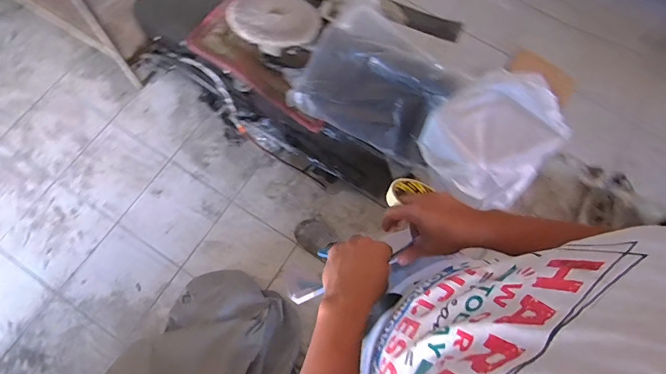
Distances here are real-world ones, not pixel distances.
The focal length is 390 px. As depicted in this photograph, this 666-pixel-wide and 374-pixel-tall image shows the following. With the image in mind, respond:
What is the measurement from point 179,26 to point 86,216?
0.81 meters

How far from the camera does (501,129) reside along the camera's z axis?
910 mm

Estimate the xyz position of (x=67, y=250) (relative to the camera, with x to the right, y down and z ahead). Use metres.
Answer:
(-1.004, 0.242, 1.483)

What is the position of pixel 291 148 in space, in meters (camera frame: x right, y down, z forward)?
(-0.151, -0.141, 1.434)

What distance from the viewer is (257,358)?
111.1cm

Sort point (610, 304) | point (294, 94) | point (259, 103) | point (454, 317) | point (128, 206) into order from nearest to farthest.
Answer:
point (610, 304) < point (454, 317) < point (294, 94) < point (259, 103) < point (128, 206)

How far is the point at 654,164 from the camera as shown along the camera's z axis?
1.87 metres

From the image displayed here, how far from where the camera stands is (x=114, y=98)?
168.6 centimetres

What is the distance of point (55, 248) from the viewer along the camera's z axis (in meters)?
1.48

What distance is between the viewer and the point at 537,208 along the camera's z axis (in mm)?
1647

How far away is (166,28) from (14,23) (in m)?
1.03

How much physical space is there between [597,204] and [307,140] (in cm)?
119.6

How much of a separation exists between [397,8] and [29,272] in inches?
63.94

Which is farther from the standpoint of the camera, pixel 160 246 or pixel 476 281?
pixel 160 246

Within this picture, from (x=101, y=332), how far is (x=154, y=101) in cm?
91.4

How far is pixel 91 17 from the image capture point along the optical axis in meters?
1.28

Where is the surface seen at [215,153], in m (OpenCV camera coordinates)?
(-0.482, -0.139, 1.610)

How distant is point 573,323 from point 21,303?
179.0 centimetres

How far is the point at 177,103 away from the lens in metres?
1.65

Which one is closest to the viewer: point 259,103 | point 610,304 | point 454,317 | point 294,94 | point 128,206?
point 610,304

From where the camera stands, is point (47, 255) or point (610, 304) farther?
point (47, 255)

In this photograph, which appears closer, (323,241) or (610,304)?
(610,304)

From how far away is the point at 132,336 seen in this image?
138.6 centimetres
